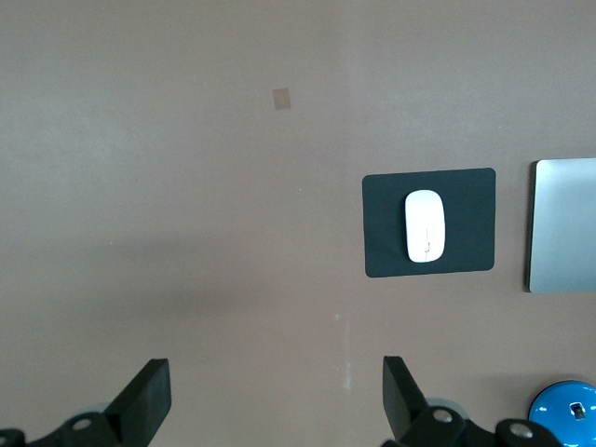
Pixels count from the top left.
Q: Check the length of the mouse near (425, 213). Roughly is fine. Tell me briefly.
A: The maximum extent of the mouse near (425, 213) is roughly 111 millimetres.
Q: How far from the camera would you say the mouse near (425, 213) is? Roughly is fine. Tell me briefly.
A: From where the picture was taken, the mouse near (425, 213) is about 545 millimetres away.
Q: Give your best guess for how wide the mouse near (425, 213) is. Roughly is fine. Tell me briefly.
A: In reality, the mouse near (425, 213) is 60 millimetres wide.
